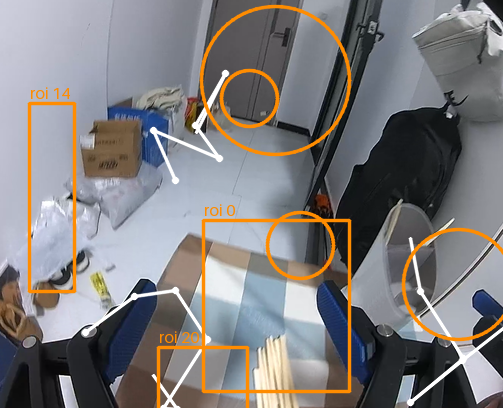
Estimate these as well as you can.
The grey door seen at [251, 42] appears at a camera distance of 1903 mm.
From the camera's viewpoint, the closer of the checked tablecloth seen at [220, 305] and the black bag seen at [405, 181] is the checked tablecloth.
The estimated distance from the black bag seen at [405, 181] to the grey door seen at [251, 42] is 2179 mm.
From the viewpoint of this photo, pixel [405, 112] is 440 mm away.
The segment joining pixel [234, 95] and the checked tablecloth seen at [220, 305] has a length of 2367 mm.
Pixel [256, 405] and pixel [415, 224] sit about 291 mm from each other.
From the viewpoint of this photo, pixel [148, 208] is 988 mm away.
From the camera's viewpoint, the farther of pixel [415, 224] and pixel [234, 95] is pixel [234, 95].
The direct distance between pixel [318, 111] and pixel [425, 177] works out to 2088 mm.
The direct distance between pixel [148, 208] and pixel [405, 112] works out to 1032 mm.
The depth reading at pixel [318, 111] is 2215 mm.
